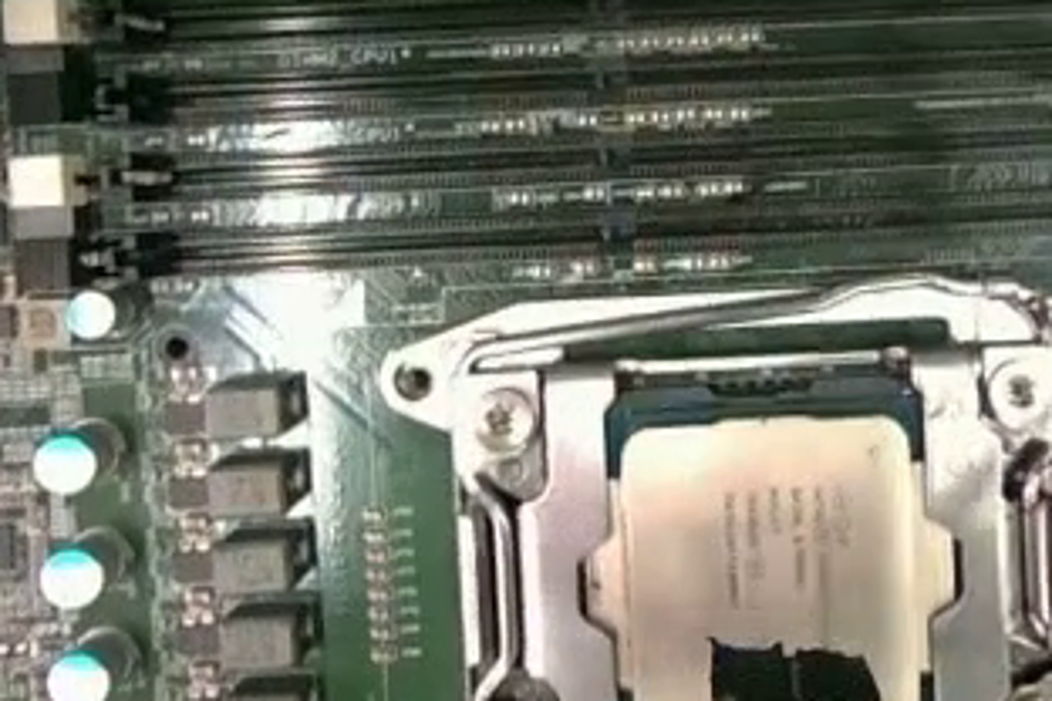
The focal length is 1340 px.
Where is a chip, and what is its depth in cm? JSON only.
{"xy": [773, 530], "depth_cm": 17.9}
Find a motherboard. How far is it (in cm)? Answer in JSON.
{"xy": [123, 305], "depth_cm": 18.1}
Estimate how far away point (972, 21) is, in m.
0.18
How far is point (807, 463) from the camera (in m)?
0.18
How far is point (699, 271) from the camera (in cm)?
18.5
